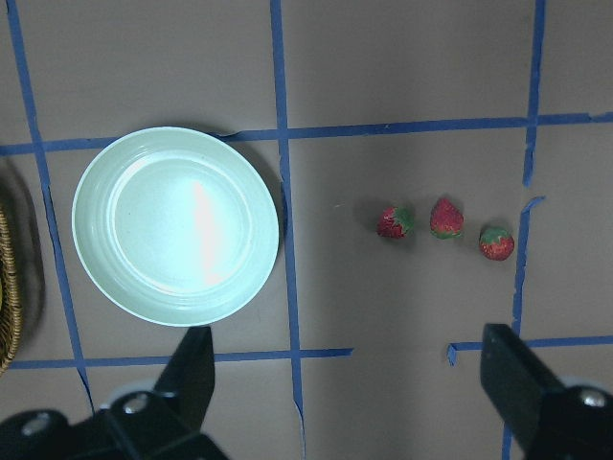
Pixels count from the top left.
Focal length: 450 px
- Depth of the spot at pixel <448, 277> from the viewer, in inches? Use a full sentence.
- In camera coordinates, the spot at pixel <448, 277> has a depth of 18.3 in.
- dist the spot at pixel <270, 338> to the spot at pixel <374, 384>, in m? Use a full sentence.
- As the crow flies, the spot at pixel <270, 338> to the spot at pixel <374, 384> is 0.128 m.
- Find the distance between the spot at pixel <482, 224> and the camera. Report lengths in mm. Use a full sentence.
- The depth of the spot at pixel <482, 224> is 452 mm.
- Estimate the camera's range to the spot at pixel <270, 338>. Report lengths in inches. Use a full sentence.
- Seen from the camera, the spot at pixel <270, 338> lies at a depth of 19.0 in.
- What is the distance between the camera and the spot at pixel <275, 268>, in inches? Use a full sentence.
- The spot at pixel <275, 268> is at a depth of 18.2 in.
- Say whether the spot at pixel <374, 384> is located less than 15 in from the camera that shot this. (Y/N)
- N.
